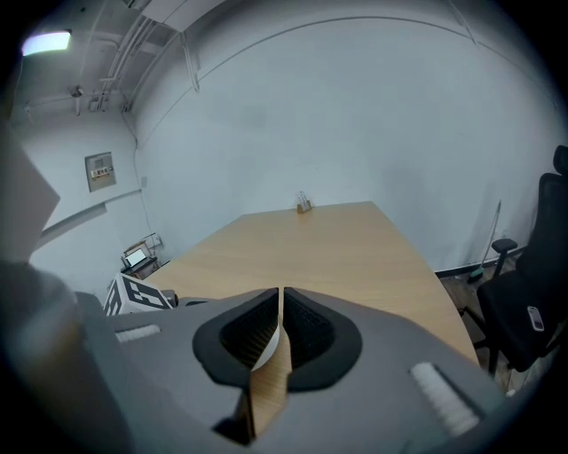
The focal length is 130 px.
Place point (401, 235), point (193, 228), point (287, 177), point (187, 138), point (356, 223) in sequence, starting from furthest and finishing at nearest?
point (193, 228) > point (187, 138) > point (287, 177) > point (356, 223) > point (401, 235)

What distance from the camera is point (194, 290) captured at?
34.1 cm

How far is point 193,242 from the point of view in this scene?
5.215 ft

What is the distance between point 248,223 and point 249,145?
1.847ft

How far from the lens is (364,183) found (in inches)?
28.51

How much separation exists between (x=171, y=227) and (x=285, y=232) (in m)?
2.020

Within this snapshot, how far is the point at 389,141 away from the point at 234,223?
111.8 cm

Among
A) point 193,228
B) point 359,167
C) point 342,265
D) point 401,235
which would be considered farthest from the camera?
point 193,228

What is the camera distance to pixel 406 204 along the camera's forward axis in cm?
66.4

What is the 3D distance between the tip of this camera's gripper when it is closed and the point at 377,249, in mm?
363

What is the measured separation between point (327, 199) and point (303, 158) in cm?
30.6

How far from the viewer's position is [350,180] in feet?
2.451

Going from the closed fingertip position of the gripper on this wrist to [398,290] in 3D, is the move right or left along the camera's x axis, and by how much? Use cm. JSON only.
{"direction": "right", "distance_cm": 23.7}

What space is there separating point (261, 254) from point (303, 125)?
78.0cm

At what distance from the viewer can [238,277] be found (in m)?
0.367

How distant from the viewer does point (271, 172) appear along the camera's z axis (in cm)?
89.9

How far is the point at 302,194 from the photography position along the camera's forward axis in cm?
83.4

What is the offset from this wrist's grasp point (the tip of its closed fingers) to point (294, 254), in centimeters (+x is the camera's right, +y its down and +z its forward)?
(4.1, 4.2, 31.8)

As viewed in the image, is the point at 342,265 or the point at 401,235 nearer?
the point at 342,265

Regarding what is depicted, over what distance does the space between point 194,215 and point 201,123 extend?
37.36 inches

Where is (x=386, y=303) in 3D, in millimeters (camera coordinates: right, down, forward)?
(190, 147, 191)

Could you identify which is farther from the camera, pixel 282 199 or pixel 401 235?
pixel 282 199

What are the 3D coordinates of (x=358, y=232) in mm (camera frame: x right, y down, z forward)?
(273, 30, 449)

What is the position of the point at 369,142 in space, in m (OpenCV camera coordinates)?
(0.495, -0.473, 0.623)

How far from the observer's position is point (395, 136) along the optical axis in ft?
1.810

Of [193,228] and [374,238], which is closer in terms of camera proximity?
[374,238]

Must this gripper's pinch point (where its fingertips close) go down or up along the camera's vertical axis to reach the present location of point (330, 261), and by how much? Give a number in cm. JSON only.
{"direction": "down", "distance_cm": 4.8}
